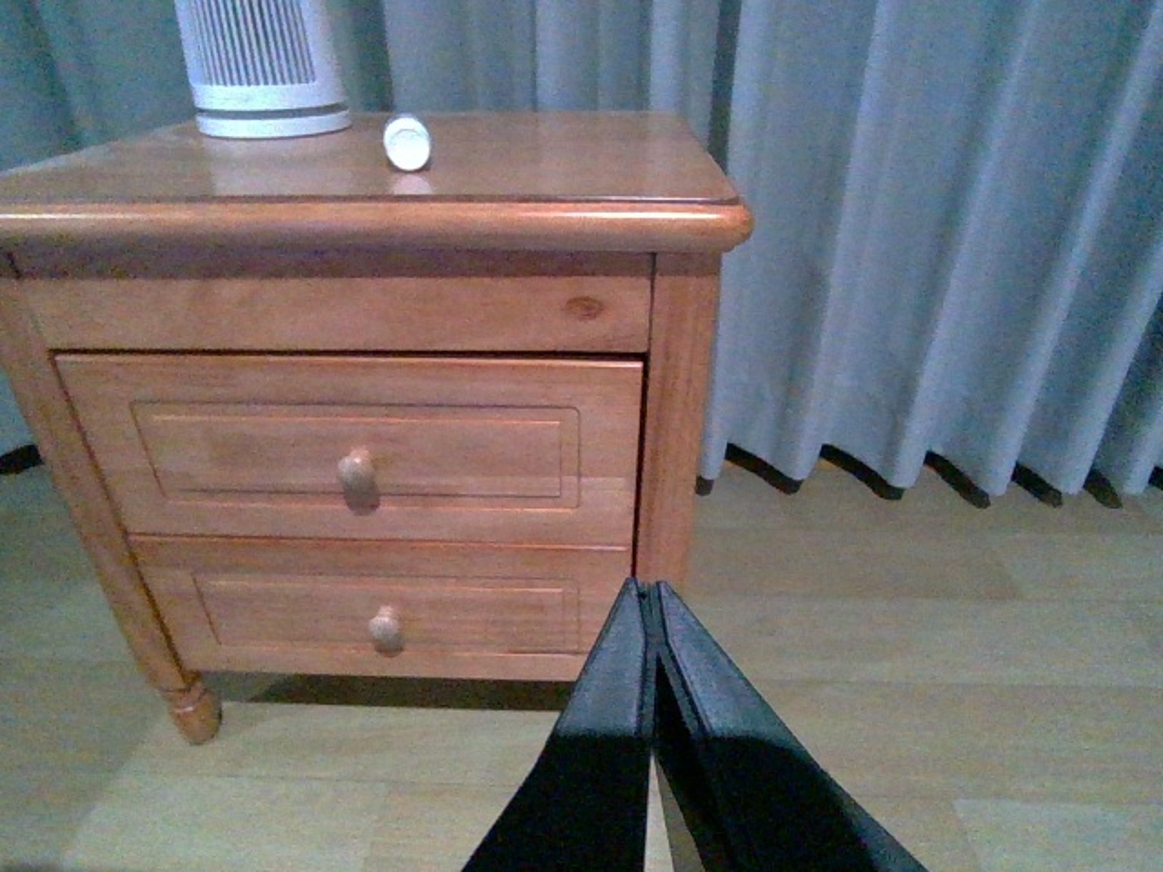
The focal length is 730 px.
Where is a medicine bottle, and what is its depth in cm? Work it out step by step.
Location: (406, 144)
Edges: (382, 142), (431, 142)
Size in pixels = 431 - 382 = 49 px
True size ~ 3.1 cm
Depth = focal length * true size / size in pixels = 730 * 3.1 / 49 = 46.2 cm
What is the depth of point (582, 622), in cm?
57.6
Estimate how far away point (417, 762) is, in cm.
67.1
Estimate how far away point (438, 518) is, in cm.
52.5
